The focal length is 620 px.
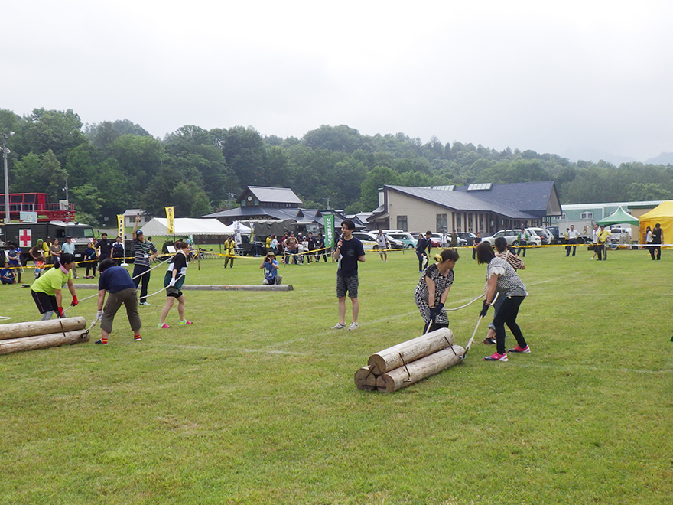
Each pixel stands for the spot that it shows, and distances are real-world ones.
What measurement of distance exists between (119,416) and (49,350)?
4181 millimetres

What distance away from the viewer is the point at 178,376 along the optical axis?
767 cm

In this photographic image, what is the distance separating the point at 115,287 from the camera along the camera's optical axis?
9749 millimetres

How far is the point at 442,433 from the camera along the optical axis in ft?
17.7

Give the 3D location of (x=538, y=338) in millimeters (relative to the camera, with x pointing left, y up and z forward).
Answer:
(-3146, -1345, 9709)

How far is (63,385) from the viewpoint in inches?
288

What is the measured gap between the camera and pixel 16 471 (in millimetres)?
4706

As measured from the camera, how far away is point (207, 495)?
4232mm

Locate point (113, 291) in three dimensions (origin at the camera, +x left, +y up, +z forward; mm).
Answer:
(3546, -627, 9763)

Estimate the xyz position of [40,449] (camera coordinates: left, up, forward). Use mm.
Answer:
(2490, -1659, 5163)

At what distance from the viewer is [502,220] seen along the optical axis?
227 ft

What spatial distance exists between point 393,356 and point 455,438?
1678 millimetres

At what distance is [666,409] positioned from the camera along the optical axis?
234 inches

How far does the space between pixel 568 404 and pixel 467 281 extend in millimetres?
13955

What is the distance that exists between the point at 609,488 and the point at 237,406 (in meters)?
3.54

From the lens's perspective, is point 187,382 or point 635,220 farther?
point 635,220

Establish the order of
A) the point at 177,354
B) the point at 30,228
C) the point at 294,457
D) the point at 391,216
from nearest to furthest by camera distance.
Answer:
the point at 294,457
the point at 177,354
the point at 30,228
the point at 391,216

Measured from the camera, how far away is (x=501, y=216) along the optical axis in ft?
221

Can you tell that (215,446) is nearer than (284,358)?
Yes

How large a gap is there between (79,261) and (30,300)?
12.7 meters

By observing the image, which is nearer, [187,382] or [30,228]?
[187,382]

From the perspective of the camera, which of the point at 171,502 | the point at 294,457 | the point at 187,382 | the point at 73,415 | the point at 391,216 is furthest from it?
the point at 391,216

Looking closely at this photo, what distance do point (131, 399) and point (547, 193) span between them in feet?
228
